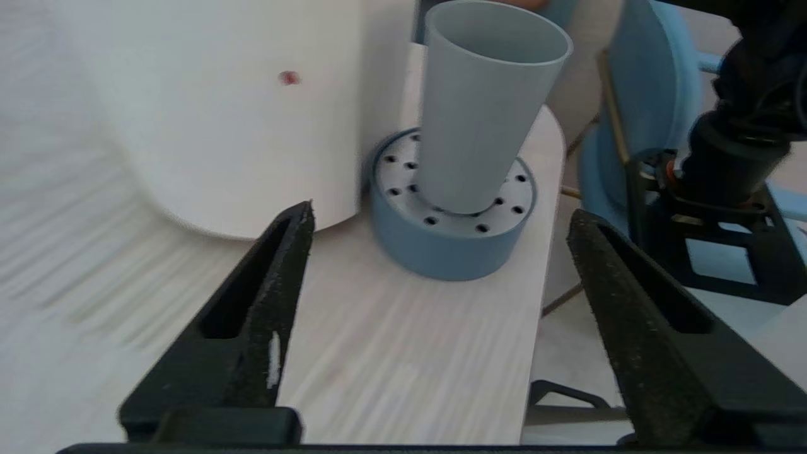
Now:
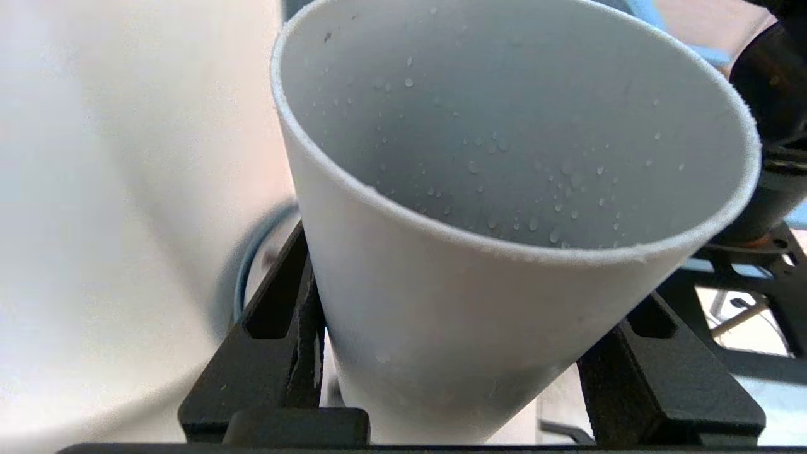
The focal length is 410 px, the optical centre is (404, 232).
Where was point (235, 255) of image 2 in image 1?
[371, 153]
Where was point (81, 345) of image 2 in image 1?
[305, 178]
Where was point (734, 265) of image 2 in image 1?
[721, 222]
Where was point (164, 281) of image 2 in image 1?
[346, 150]
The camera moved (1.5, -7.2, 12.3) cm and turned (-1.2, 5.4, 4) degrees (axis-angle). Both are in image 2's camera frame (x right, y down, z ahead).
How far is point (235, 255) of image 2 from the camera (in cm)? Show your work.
Same point in image 1: (371, 153)
Lens distortion: small
Without the rotation = (371, 153) rotated by (1.2, -5.4, -4) degrees = (326, 147)
Parallax in y = 147 − 255 = -108 px
Pixels from centre = 147 − 232 = -85 px
Depth = (focal length × move down − pixels from centre × move ahead) / parallax = (410 × (-7.2) − (-85) × 12.3) / (-108) = (-2952 − (-1045.5)) / (-108) = -1906.5 / (-108) = 17.7 cm
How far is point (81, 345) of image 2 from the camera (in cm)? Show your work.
Same point in image 1: (305, 178)
Lens distortion: small
Without the rotation = (305, 178) rotated by (1.2, -5.4, -4) degrees = (259, 176)
Parallax in x = 259 − 81 = 178 px
Pixels from centre = 259 − 404 = -145 px
Depth = (focal length × move right − pixels from centre × move ahead) / parallax = (410 × 1.5 − (-145) × 12.3) / 178 = (615 − (-1783.5)) / 178 = 2398.5 / 178 = 13.5 cm
